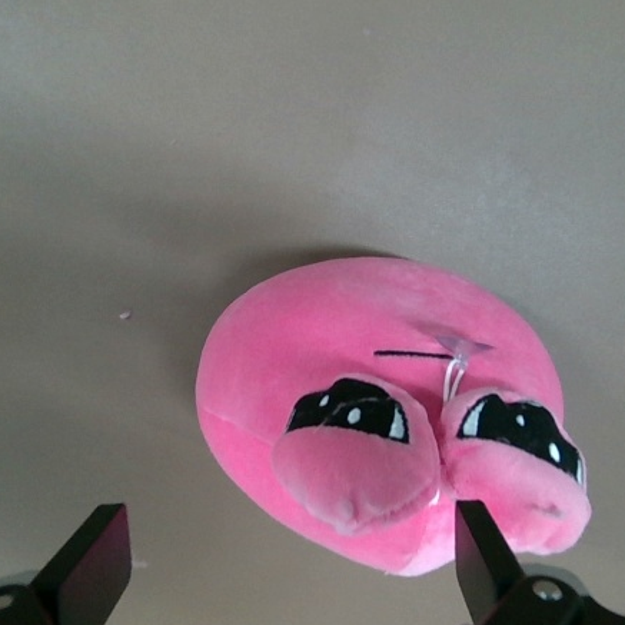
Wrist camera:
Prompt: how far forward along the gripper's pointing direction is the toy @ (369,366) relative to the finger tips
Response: 0.058 m.

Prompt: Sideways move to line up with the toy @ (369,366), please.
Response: Right by 0.027 m.

